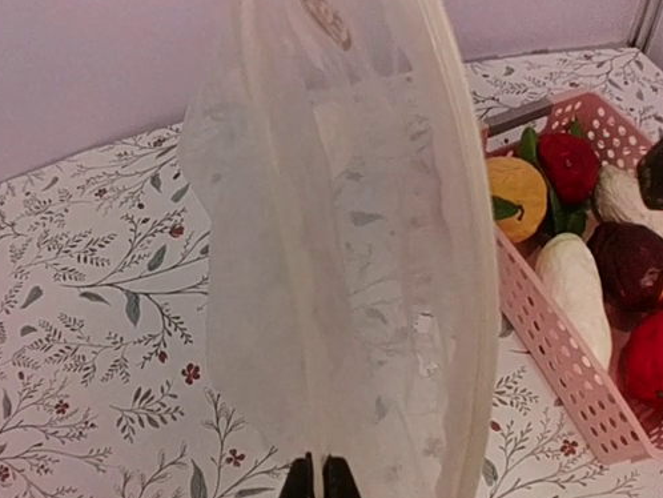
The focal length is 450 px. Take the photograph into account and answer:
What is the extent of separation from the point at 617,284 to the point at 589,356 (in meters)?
0.096

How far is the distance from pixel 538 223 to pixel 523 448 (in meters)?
0.177

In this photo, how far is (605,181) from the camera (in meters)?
0.368

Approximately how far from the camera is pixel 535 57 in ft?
1.814

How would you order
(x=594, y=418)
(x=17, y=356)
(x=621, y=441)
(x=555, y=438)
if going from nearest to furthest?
(x=621, y=441) → (x=594, y=418) → (x=555, y=438) → (x=17, y=356)

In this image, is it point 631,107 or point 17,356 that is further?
point 631,107

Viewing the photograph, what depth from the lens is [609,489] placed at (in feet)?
0.861

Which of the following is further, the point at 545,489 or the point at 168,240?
the point at 168,240

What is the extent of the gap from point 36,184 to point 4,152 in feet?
0.222

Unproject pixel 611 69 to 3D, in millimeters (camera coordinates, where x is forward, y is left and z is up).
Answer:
(536, -406, 256)

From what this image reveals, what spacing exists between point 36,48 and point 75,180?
168 millimetres

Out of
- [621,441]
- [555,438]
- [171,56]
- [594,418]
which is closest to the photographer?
[621,441]

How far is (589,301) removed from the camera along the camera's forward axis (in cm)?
29.2

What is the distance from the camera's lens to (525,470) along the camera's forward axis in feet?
0.923

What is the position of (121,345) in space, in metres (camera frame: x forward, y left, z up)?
(0.364, 0.184, -0.085)

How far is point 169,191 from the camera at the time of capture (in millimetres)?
461

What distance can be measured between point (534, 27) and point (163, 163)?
0.534 meters

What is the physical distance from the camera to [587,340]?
27.9cm

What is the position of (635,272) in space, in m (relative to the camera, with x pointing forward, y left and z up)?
(0.297, -0.235, -0.018)

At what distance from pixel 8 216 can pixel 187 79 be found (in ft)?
0.937

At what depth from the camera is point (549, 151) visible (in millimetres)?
361

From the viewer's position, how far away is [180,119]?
0.536 meters

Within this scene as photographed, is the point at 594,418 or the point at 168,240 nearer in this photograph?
the point at 594,418
